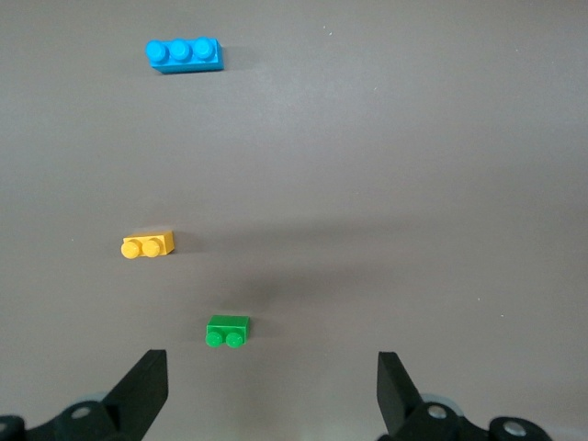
<question>Camera's-eye view: which sideways move, left or right, would risk hitting the green two-stud brick near 230,330?</question>
<answer>left</answer>
<question>From the camera's point of view, which way should the gripper move to reach the green two-stud brick near 230,330, right or left?</question>
<answer>left</answer>
<question>If you crop this photo from the top edge downward, is the green two-stud brick near 230,330 the last of the two to be cut away, compared with the block near 180,55?</question>
<answer>yes</answer>
